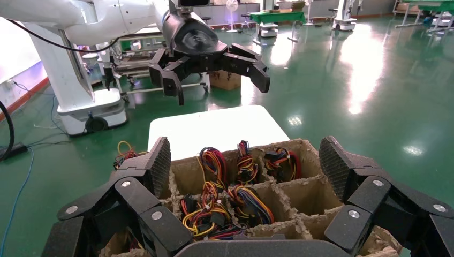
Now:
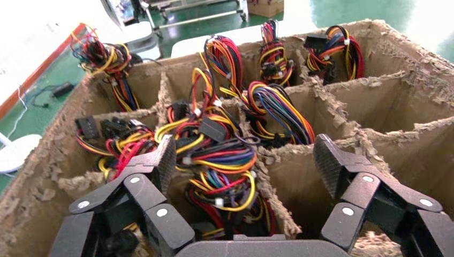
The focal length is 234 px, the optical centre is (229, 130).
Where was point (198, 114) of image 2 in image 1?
[208, 208]
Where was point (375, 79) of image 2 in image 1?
[304, 180]
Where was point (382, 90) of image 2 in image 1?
[309, 186]
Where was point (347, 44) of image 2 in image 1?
[288, 158]
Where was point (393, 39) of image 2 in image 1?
[313, 154]
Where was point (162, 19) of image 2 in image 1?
[129, 84]
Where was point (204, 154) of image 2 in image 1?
[216, 235]
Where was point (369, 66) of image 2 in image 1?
[303, 167]
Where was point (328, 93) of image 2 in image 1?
[279, 189]
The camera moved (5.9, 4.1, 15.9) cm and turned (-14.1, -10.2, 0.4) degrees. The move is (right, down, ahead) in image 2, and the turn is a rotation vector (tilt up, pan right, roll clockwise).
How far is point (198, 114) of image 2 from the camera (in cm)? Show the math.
Match in image 1: (208, 208)
Lens distortion: small
Corrected for the turn = (208, 208) rotated by (14.1, 10.2, -0.4) degrees = (250, 148)
Disparity in x = 250 - 198 = 52 px
Pixels from centre = 250 - 229 = 21 px
Depth = (focal length · move right - pixels from centre · move ahead) / disparity = (234 · 5.9 - 21 · 15.9) / 52 = (1380.6 - 333.9) / 52 = 1046.7 / 52 = 20.1 cm
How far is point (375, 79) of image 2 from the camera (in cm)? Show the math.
Match in image 1: (304, 180)
Lens distortion: small
Corrected for the turn = (304, 180) rotated by (14.1, 10.2, -0.4) degrees = (351, 122)
Disparity in y = 122 - 79 = 43 px
Pixels from centre = 122 - 130 = -8 px
Depth = (focal length · move down - pixels from centre · move ahead) / disparity = (234 · 4.1 - (-8) · 15.9) / 43 = (959.4 - (-127.2)) / 43 = 1086.6 / 43 = 25.3 cm
